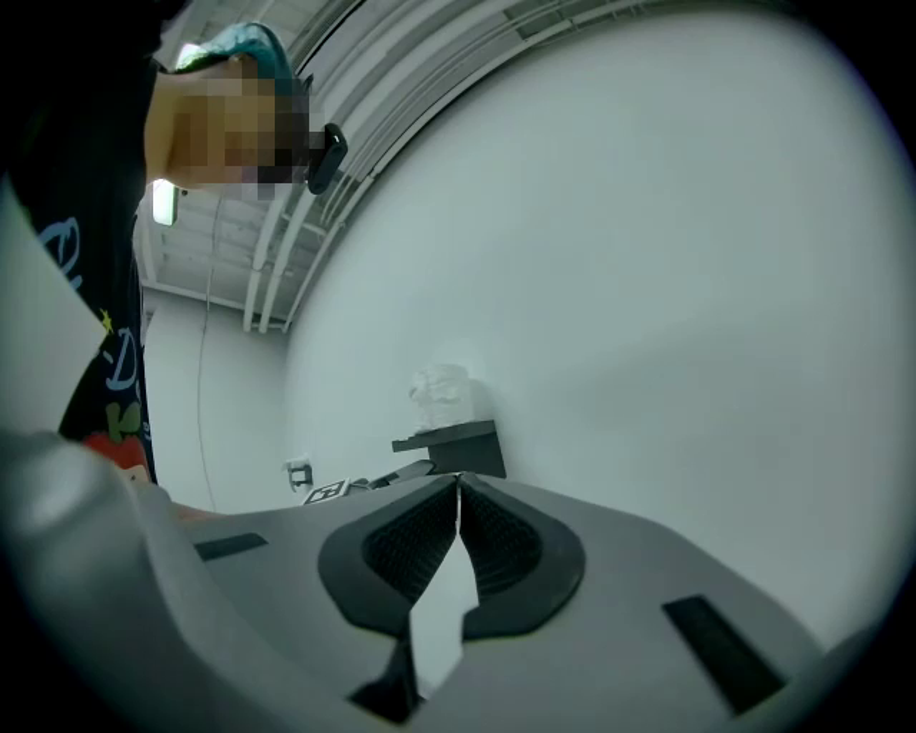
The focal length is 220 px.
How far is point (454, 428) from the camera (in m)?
0.292
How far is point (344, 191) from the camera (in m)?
1.101
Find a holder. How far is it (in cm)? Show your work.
Pixel: (463, 447)
Endpoints: (392, 448), (500, 448)
Size in the image = 500 − 392 = 108 px
True size ≈ 18.6 cm
Depth = focal length × true size / size in the image = 220 × 18.6 / 108 = 37.9 cm
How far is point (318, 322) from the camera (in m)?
1.223
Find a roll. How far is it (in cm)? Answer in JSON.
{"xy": [441, 385], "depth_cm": 33.0}
